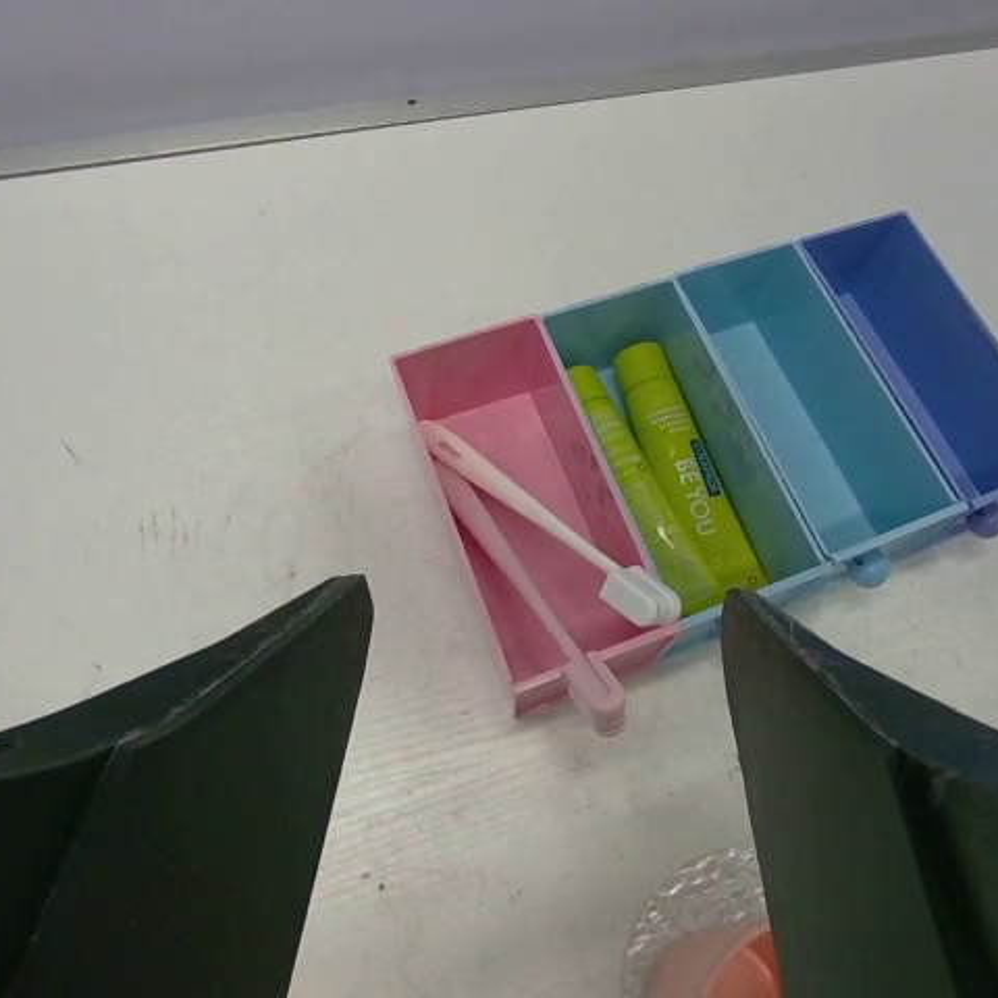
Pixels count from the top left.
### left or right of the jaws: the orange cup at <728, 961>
It's right for the orange cup at <728, 961>.

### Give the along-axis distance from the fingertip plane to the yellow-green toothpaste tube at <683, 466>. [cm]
20.1 cm from the fingertips.

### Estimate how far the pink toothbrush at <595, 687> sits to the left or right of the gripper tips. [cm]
1.4 cm to the right, roughly.

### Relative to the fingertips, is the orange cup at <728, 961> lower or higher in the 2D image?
The orange cup at <728, 961> is lower in the 2D image.

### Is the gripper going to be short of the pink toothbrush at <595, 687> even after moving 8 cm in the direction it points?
No

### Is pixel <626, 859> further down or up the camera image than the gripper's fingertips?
Pixel <626, 859> is further down in the camera image.

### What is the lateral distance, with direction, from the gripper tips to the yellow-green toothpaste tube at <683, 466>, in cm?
Looks like 6.0 cm to the right.

